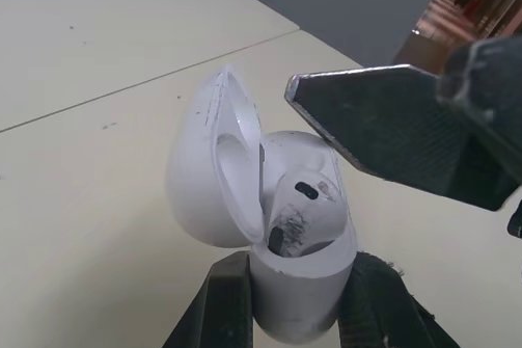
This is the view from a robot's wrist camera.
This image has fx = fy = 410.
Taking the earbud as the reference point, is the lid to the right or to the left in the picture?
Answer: left
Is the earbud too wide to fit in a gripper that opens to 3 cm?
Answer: no
